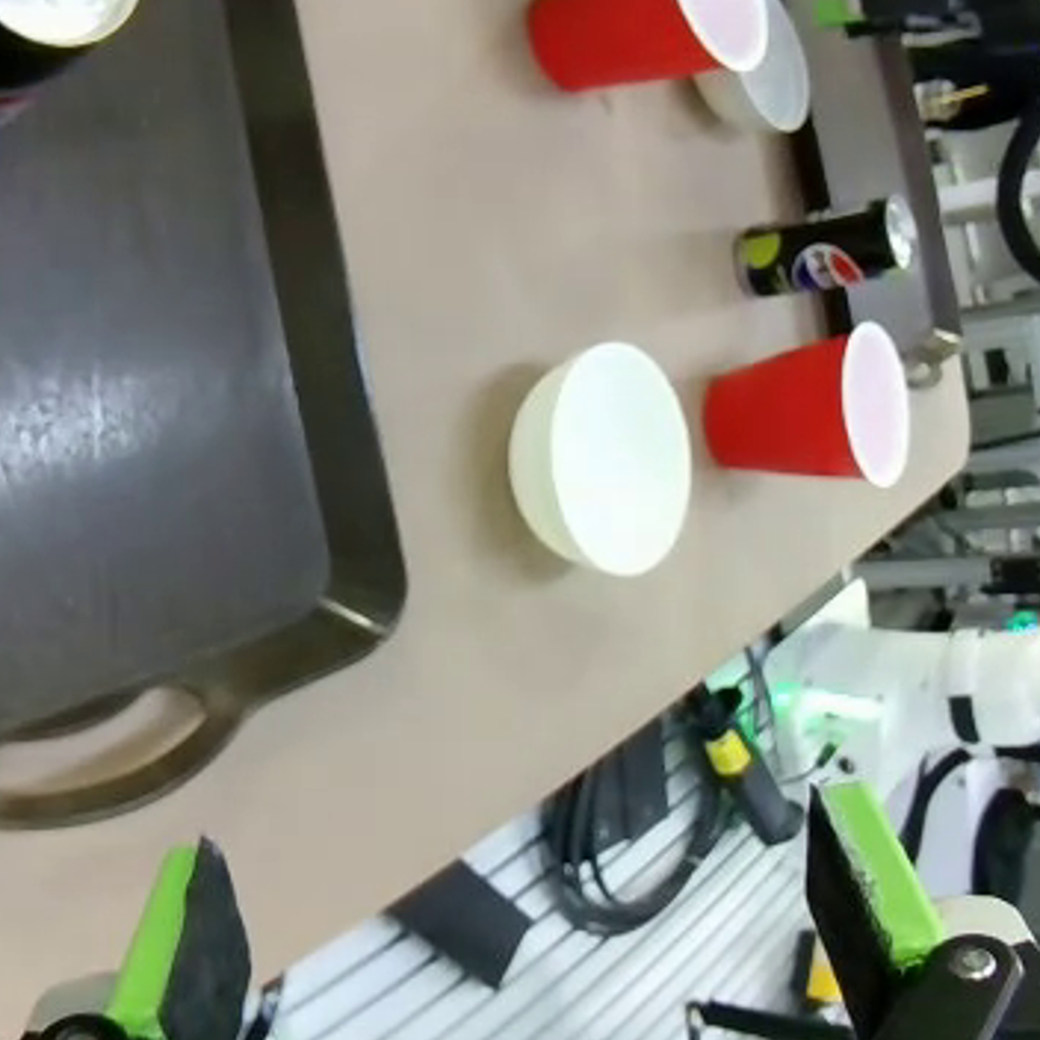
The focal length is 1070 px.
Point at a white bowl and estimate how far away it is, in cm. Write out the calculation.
Position in the image: (598, 438)
Opposite edges: (599, 344), (599, 571)
Size in the image = 571 - 344 = 227 px
Physical size ≈ 11.4 cm
Depth = focal length · physical size / size in the image = 1070 · 11.4 / 227 = 53.7 cm
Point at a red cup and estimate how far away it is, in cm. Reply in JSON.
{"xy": [663, 4], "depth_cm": 52.9}
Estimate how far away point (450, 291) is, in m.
0.538
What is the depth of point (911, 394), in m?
0.978
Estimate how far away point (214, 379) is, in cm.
43.4
